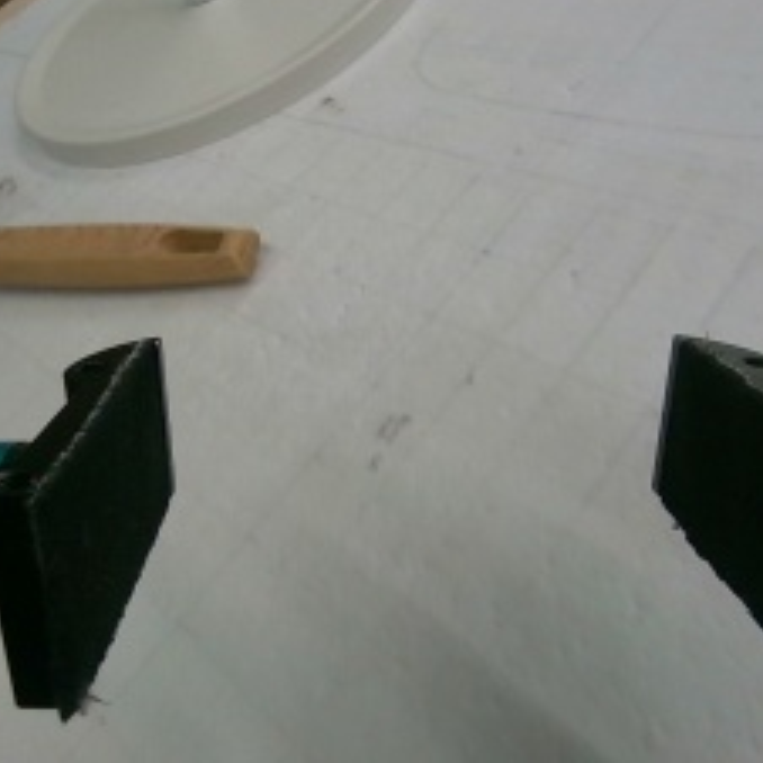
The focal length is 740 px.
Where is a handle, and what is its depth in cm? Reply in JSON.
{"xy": [106, 254], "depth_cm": 23.0}
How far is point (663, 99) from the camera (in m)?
0.205
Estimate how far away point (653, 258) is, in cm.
17.4
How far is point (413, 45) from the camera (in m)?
0.270
